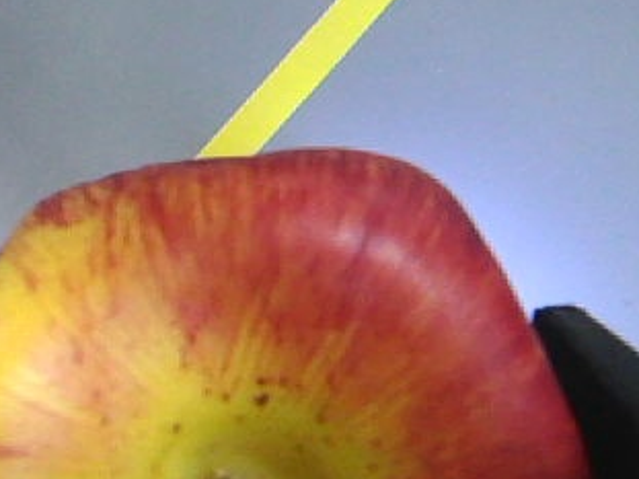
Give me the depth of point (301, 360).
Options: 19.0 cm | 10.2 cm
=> 10.2 cm
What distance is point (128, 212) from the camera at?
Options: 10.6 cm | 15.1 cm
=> 10.6 cm
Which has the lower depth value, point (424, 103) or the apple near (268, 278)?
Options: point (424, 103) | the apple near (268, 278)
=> the apple near (268, 278)
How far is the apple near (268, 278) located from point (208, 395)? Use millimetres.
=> 13 mm
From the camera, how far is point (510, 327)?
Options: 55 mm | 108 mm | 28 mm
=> 108 mm
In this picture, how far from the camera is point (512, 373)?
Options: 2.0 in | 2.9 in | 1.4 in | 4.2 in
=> 4.2 in
